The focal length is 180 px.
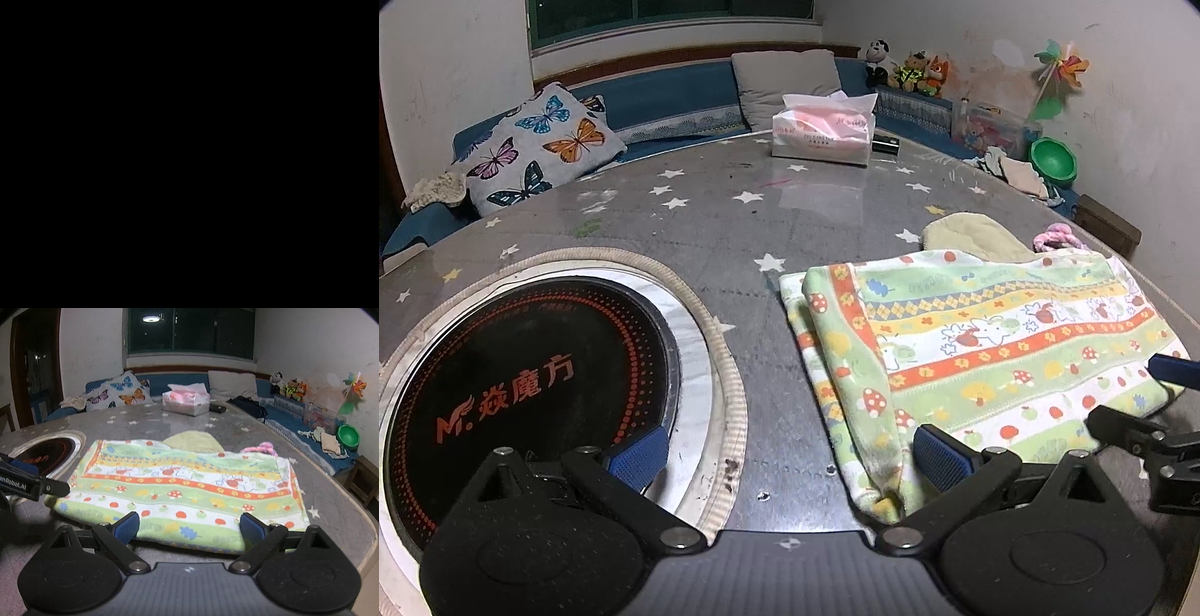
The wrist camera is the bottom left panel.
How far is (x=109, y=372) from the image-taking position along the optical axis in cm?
165.3

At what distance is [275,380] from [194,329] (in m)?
1.478

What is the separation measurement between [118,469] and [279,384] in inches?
97.72

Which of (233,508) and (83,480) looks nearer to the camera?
(233,508)

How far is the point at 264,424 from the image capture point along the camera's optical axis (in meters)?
0.449

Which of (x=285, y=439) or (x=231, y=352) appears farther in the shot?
(x=231, y=352)

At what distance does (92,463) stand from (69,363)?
7.030ft

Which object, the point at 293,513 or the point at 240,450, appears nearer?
the point at 293,513

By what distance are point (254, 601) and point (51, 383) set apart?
4565 mm

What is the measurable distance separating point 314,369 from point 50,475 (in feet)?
7.790

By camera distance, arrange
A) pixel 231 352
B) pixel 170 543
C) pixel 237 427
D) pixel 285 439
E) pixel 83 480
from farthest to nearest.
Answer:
pixel 231 352
pixel 237 427
pixel 285 439
pixel 83 480
pixel 170 543

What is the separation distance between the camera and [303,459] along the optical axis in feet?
0.985

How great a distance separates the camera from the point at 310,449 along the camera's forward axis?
107.4 centimetres

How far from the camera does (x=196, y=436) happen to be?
300 mm

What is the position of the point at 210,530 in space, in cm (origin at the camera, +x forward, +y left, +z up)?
(14.5, -1.8, -5.1)

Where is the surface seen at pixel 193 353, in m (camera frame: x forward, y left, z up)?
(2.194, -0.058, 1.752)

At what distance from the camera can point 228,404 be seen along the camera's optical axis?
2.060ft

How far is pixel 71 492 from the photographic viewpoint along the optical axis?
180 millimetres

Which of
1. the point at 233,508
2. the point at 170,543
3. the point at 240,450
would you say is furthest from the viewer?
the point at 240,450

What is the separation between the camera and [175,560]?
5.67 inches

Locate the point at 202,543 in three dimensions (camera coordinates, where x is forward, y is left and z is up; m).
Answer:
(0.139, -0.011, -0.060)

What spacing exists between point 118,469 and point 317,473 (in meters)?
0.335

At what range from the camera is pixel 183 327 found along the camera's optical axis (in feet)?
6.709
